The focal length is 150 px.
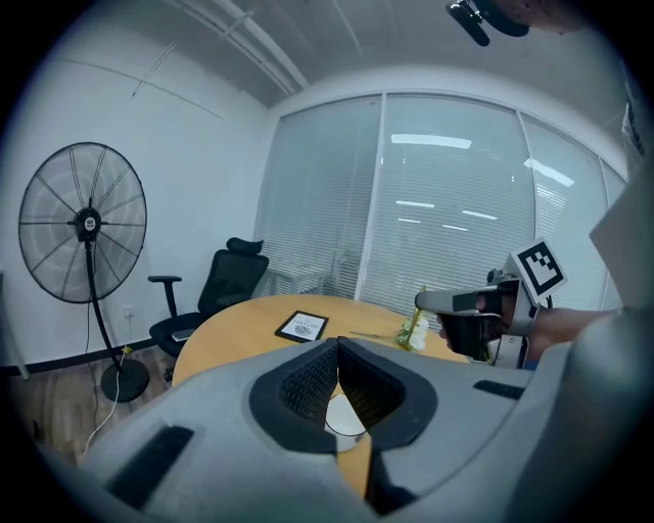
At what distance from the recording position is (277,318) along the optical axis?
1.931ft

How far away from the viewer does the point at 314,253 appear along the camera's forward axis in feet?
3.719

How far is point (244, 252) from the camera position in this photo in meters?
1.195

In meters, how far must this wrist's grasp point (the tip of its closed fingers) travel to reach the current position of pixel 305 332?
0.462

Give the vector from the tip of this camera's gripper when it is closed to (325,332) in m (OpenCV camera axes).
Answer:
(-0.026, 0.219, 0.443)

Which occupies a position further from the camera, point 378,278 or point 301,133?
point 301,133

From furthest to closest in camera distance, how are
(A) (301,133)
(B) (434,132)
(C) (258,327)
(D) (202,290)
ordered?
(A) (301,133) > (D) (202,290) > (B) (434,132) > (C) (258,327)

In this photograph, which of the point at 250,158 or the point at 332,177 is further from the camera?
the point at 250,158

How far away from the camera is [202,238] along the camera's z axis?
108.1 cm

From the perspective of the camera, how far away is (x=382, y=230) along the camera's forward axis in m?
0.918

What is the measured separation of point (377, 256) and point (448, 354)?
2.094ft

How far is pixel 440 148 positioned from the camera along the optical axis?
0.733 metres

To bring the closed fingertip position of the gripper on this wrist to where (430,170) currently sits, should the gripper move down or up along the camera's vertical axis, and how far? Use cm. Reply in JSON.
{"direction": "up", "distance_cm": 61.7}

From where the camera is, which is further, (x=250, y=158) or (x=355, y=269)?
(x=250, y=158)

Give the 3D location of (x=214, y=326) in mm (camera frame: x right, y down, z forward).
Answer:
(-396, 224, 430)

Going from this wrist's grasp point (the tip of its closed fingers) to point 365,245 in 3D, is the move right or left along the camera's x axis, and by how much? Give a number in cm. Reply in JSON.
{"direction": "right", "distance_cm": 21.1}

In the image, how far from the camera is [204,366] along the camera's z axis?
0.887ft

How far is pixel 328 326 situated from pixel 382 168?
99.3cm

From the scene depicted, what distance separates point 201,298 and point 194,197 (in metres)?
0.814

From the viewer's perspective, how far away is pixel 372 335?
57.1 cm

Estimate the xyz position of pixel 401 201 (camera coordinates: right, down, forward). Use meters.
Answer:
(0.434, -0.363, 0.866)

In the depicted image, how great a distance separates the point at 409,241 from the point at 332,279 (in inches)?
22.10

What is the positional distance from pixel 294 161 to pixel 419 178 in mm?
1001

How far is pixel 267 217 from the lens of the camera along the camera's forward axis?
1324 mm

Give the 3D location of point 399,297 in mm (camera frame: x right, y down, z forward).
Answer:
(418, 226, 882)

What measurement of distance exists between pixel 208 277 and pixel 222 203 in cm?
64.0

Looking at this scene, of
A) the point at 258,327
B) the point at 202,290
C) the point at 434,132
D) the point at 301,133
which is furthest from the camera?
the point at 301,133
